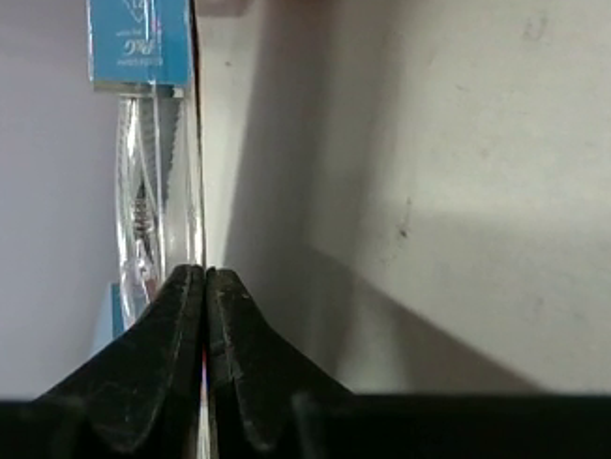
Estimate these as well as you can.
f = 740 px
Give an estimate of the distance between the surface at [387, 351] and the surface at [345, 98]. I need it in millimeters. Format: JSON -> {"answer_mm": 61}
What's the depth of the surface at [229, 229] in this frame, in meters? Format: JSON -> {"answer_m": 0.246}
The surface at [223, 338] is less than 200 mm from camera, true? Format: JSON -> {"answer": true}
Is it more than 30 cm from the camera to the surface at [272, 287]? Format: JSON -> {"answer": false}
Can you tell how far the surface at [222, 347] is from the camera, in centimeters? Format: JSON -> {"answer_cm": 10.0}
